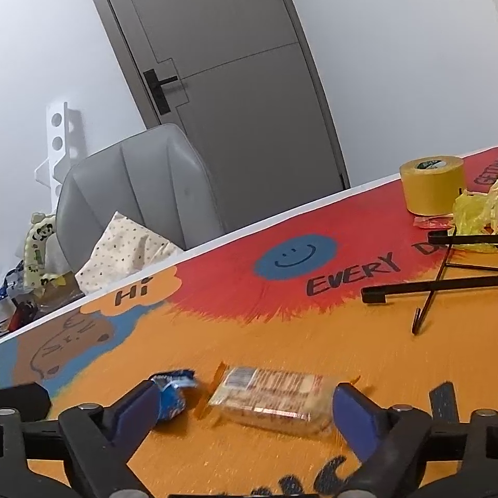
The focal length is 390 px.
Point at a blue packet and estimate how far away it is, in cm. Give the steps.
Location: (170, 382)
Endpoints: (171, 370), (180, 412)
Apparent span = sqrt((180 - 171)**2 + (412 - 370)**2) = 43 px
Real span ~ 3.2 cm
Distance = focal length * real span / apparent span = 390 * 3.2 / 43 = 29.0 cm
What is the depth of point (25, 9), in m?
1.280
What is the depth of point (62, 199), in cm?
99.0
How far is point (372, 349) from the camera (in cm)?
27.2
